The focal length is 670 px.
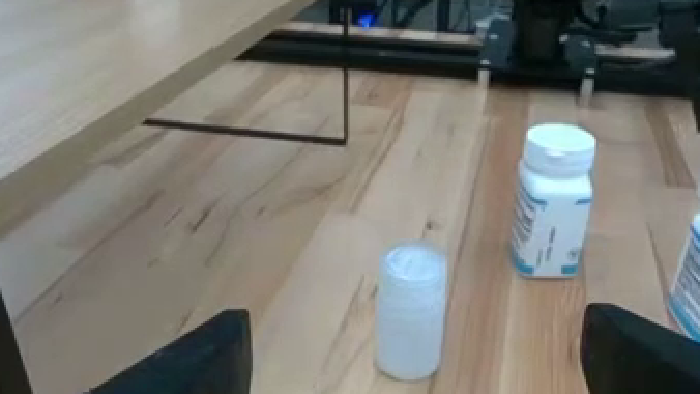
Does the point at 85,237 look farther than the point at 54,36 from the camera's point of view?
Yes

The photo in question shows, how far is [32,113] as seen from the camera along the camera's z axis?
23.6 cm

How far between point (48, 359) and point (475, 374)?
0.22 m

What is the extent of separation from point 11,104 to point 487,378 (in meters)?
0.24

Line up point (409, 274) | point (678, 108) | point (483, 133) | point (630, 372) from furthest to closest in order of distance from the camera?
point (678, 108), point (483, 133), point (409, 274), point (630, 372)

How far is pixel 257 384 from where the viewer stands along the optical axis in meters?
0.33

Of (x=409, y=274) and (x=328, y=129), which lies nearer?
(x=409, y=274)

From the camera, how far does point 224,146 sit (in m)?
0.59

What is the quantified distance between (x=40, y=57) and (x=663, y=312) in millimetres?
350

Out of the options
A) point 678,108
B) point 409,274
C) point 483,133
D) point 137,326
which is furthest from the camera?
point 678,108

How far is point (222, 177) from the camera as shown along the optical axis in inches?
20.91

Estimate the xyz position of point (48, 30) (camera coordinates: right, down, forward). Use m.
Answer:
(-0.151, -0.083, 0.337)

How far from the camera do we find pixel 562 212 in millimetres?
383

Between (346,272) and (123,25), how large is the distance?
0.19 metres

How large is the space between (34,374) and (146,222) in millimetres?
153

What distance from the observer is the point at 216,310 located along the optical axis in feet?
1.25

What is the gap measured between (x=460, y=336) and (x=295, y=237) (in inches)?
5.55

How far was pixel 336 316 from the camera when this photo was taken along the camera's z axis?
374mm

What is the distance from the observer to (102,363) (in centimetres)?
33.8

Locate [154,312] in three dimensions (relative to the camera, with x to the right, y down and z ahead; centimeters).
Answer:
(-11.1, 6.5, 37.7)

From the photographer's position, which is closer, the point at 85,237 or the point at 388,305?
the point at 388,305

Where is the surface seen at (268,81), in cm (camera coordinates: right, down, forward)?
(-8.9, -12.4, 73.6)

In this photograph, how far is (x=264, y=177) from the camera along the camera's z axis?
531 millimetres
